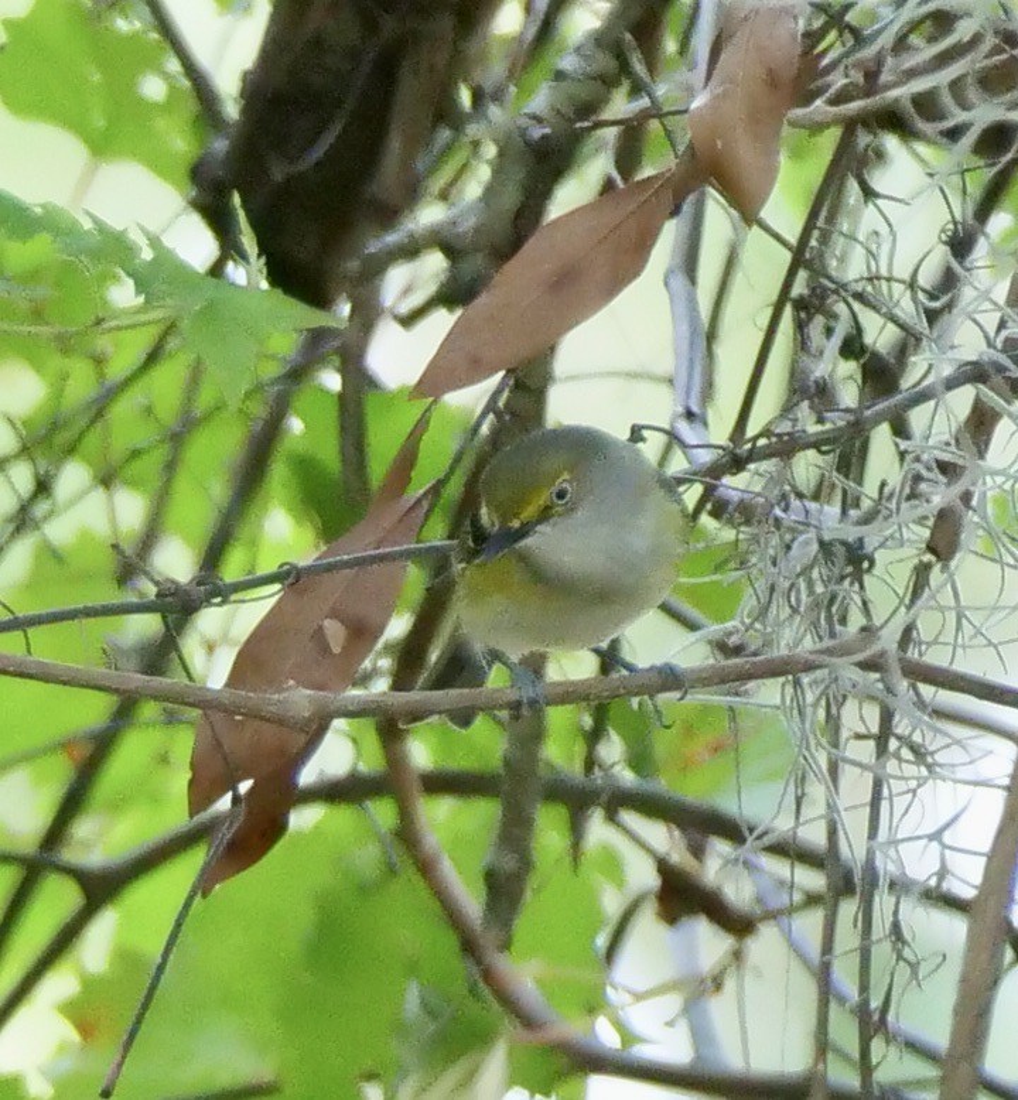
Range to the small bird?
[a] 427.1 cm
[b] 117.7 cm
[c] 224.2 cm
[d] 61.8 cm
=> [d]
Range to the dangling dead leaf at 303,659?
[a] 50.8 cm
[b] 105.2 cm
=> [a]
Range to the surface at 741,110?
[a] 43.2 cm
[b] 64.6 cm
[c] 28.9 cm
=> [a]
